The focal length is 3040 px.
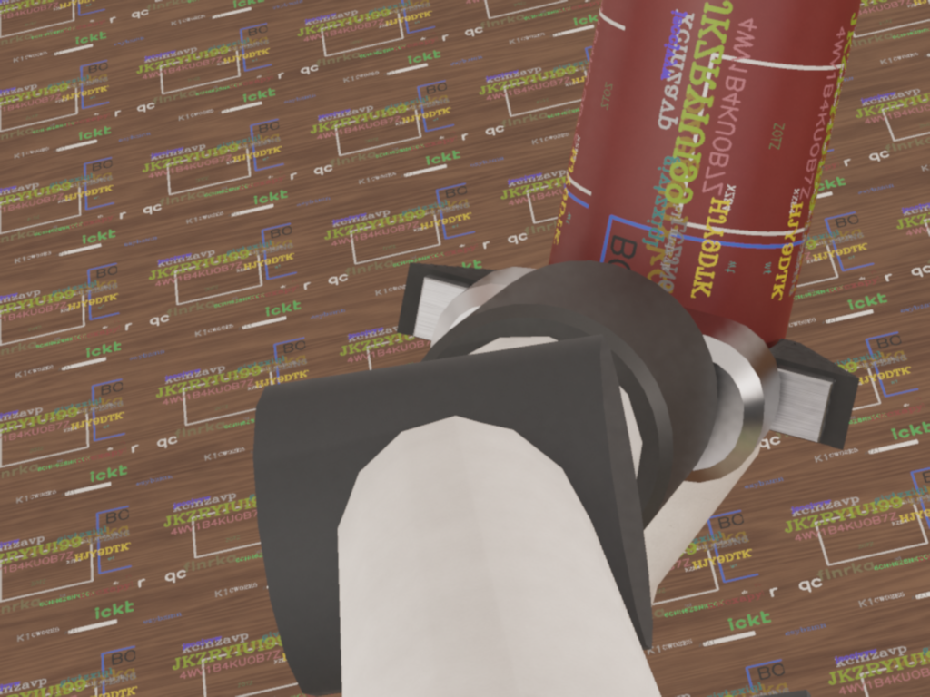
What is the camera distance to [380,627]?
552 mm

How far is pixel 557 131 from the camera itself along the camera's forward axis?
304.0 centimetres

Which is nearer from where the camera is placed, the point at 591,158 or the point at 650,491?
the point at 650,491

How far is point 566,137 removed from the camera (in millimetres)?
3029

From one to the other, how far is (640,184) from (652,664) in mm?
1620

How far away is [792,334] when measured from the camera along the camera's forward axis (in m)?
2.748

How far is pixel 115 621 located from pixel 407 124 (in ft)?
2.278

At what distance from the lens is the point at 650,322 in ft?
2.651

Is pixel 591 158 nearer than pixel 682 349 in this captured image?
No

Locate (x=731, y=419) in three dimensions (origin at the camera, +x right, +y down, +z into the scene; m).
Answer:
(0.074, 0.020, 0.843)

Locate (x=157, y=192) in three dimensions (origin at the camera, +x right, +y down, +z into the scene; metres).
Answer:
(-0.312, -0.158, 3.093)

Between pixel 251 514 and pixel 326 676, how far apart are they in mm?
2006

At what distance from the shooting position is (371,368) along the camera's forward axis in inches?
111.27

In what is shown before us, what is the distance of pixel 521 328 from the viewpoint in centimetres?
78.7

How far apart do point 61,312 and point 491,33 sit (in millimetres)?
557

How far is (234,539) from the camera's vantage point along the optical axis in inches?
105.89

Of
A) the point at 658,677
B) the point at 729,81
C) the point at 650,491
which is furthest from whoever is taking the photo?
the point at 658,677

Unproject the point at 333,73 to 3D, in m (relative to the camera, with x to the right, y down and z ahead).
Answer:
(-0.138, -0.288, 3.188)

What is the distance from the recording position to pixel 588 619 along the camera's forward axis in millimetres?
533

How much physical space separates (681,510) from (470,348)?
16.1 centimetres

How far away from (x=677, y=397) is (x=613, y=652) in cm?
28.1

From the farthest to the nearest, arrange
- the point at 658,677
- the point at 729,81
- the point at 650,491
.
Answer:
1. the point at 658,677
2. the point at 729,81
3. the point at 650,491
